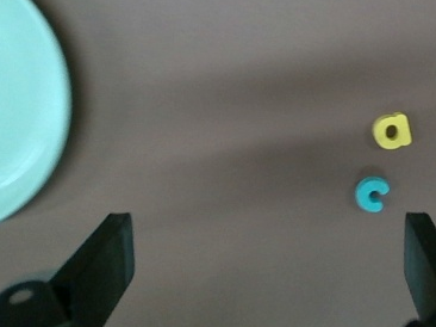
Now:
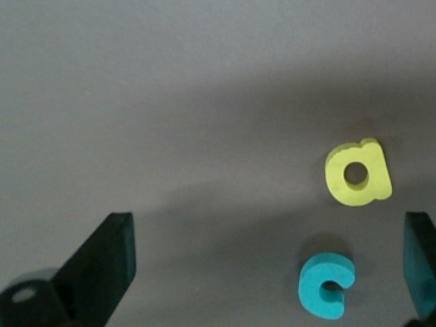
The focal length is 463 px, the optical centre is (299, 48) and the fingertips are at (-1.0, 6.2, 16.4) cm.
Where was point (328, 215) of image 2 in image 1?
[374, 154]
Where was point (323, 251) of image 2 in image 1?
[370, 175]
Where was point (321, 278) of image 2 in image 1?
[369, 189]
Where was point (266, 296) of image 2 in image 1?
[333, 199]
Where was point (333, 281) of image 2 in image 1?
[377, 191]
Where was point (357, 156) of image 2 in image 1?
[393, 122]
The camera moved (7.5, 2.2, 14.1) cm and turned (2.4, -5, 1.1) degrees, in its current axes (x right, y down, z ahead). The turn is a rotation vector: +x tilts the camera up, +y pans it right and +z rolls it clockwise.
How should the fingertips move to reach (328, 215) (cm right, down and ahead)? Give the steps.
Same point in image 1: (374, 154)
Lens distortion: small
With the camera's turn undone = (374, 154) rotated by (-2.4, 5, -1.1) degrees = (419, 175)
Shift in x = 419 - 328 = 91 px
Pixels from centre = 419 - 299 = 120 px
Depth = (focal length * move right - pixels from centre * move ahead) / shift = (463 * 7.5 - 120 * 14.1) / 91 = (3472.5 - 1692) / 91 = 1780.5 / 91 = 19.6 cm
Right of the camera = (x - centre x) * depth / focal length = (328 - 299) * 19.6 / 463 = 1.2 cm
Down from the camera = (y - centre y) * depth / focal length = (215 - 48) * 19.6 / 463 = 7.1 cm
From the fingertips = (right, down, depth) - fingertips = (1.2, 7.1, 19.6) - (-1.0, 6.2, 16.4) = (2.2, 0.9, 3.2) cm
Between the fingers? no
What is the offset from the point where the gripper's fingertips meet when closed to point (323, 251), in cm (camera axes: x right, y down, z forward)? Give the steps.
Same point in image 1: (370, 175)
Lens distortion: small
With the camera's turn undone = (370, 175) rotated by (-2.4, 5, -1.1) degrees = (416, 197)
Shift in x = 416 - 323 = 93 px
Pixels from centre = 416 - 299 = 117 px
Depth = (focal length * move right - pixels from centre * move ahead) / shift = (463 * 7.5 - 117 * 14.1) / 93 = (3472.5 - 1649.7) / 93 = 1822.8 / 93 = 19.6 cm
Right of the camera = (x - centre x) * depth / focal length = (323 - 299) * 19.6 / 463 = 1.0 cm
Down from the camera = (y - centre y) * depth / focal length = (251 - 48) * 19.6 / 463 = 8.6 cm
From the fingertips = (right, down, depth) - fingertips = (1.0, 8.6, 19.6) - (-1.0, 6.2, 16.4) = (2.0, 2.4, 3.2) cm
Between the fingers? no
